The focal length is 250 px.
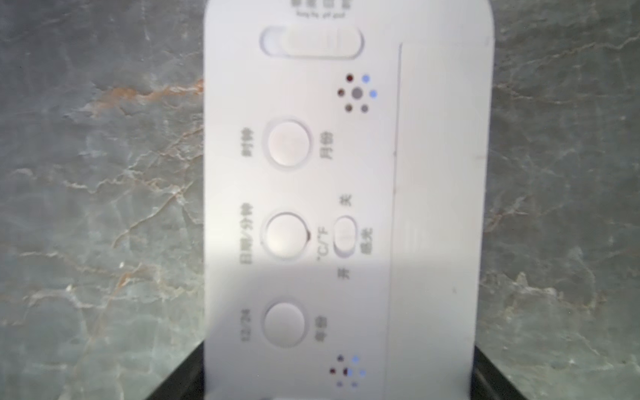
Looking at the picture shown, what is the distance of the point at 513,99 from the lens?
10.6cm

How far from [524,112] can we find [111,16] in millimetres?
200

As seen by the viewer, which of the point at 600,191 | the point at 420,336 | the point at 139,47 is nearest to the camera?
the point at 420,336

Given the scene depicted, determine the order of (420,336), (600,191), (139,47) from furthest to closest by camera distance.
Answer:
(139,47), (600,191), (420,336)

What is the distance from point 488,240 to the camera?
0.112 metres

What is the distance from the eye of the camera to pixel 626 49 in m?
0.099

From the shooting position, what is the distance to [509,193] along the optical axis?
0.109 meters

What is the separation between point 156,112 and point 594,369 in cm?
23.4

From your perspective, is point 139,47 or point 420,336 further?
point 139,47

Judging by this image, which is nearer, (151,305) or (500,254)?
(500,254)

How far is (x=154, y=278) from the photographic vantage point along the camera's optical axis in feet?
0.445

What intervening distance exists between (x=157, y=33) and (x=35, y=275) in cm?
13.6

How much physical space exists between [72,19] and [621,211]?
0.891ft

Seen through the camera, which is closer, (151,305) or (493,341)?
(493,341)

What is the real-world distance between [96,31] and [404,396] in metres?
0.193

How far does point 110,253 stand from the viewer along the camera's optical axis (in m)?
0.138

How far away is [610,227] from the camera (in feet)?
0.343

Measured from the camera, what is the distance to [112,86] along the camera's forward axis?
131 mm

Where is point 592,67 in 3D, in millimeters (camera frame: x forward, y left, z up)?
(101, -116, 53)

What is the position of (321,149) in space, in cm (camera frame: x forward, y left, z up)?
(6.3, -0.1, 1.2)

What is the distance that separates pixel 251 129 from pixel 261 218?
0.020 meters

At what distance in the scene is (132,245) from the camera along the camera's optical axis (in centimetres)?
13.6

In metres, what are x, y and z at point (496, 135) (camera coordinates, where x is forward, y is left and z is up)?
(0.108, -0.078, 0.027)
